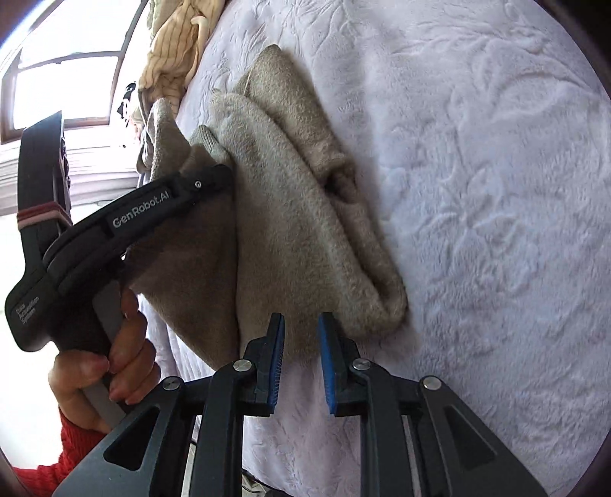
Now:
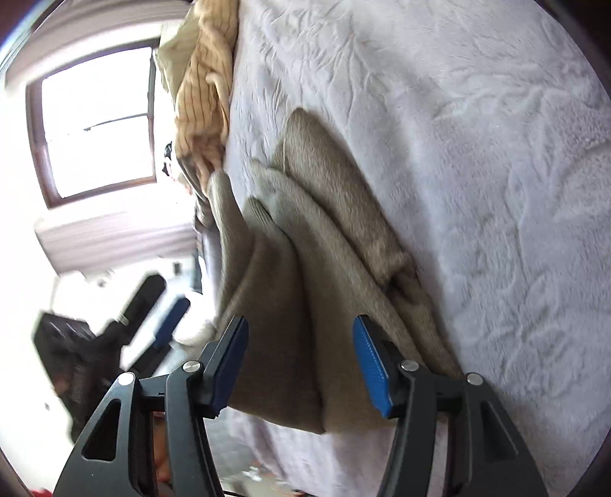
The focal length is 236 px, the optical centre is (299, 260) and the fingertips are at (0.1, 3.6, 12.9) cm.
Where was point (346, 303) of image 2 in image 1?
[279, 205]
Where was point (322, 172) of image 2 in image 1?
[281, 90]
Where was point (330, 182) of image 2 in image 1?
[287, 97]
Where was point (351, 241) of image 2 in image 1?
[294, 142]
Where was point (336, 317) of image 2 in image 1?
[266, 225]
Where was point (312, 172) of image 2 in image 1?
[270, 91]
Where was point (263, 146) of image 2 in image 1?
[227, 80]
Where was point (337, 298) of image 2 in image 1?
[269, 201]
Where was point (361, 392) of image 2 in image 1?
[284, 309]
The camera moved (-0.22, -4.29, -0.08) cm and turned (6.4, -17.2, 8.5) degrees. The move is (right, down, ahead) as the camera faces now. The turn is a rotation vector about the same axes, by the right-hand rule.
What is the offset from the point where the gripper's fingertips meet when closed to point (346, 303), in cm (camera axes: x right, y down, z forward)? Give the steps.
Same point in image 1: (279, 205)
Lens distortion: small
Corrected for the turn = (279, 205) rotated by (-6.4, 17.2, -8.5) degrees = (344, 230)
Shift in y = 230 − 303 = -73 px
Pixels from centre = 230 − 260 = -30 px
Depth = (focal length × move down − pixels from centre × move ahead) ÷ shift = (236 × (-4.29) − (-30) × (-0.08)) ÷ (-73) = (-1012.44 − 2.4) ÷ (-73) = -1014.84 ÷ (-73) = 13.9 cm
Right of the camera = (x − centre x) × depth ÷ focal length = (346 − 299) × 13.9 ÷ 236 = 2.8 cm
Down from the camera = (y − centre y) × depth ÷ focal length = (303 − 260) × 13.9 ÷ 236 = 2.5 cm
Offset = (right, down, depth) − fingertips = (2.8, 2.5, 13.9) − (0.1, 3.6, 12.9) = (2.7, -1.1, 1.0) cm
Would the fingertips close on that exact spot? maybe
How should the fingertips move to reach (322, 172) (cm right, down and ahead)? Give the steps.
Same point in image 1: (281, 90)
Lens distortion: too large to triangulate
Depth by eye ≈ 14.0 cm
Right of the camera ≈ 1.4 cm
Down from the camera ≈ -5.5 cm
Offset = (right, down, depth) − fingertips = (1.4, -5.5, 14.0) − (0.1, 3.6, 12.9) = (1.3, -9.1, 1.1) cm
Would the fingertips close on that exact spot? no
